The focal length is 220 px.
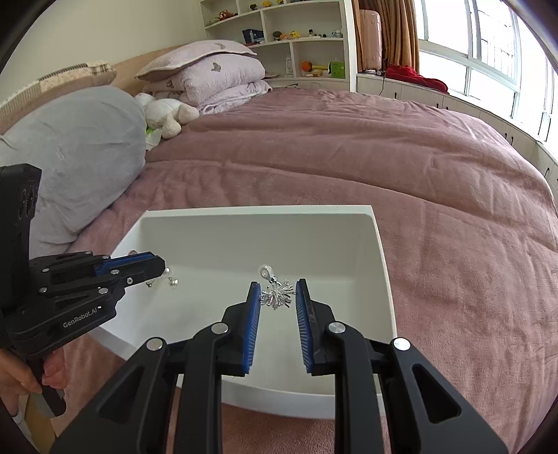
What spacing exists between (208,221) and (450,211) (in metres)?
0.395

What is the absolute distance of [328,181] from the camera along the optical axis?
385 millimetres

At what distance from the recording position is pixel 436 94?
1.022 m

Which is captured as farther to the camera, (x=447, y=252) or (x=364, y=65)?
(x=364, y=65)

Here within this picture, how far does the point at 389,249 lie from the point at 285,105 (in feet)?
2.922

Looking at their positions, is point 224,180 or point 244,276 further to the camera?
point 224,180

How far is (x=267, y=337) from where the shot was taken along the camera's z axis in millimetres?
217

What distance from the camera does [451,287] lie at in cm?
20.5

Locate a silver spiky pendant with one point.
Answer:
[277,295]

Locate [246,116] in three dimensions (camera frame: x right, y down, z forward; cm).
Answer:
(-11.7, -40.9, 67.1)

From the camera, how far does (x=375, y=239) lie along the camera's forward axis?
0.559ft

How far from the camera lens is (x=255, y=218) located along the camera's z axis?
22.1 centimetres

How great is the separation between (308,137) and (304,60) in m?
1.139

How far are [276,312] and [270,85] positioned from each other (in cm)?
155.9

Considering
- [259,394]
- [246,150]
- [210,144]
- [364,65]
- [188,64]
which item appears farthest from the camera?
[364,65]

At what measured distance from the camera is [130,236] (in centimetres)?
23.1

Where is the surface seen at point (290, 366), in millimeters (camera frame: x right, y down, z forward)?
(12, 138, 191)

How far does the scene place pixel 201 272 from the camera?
0.294 m
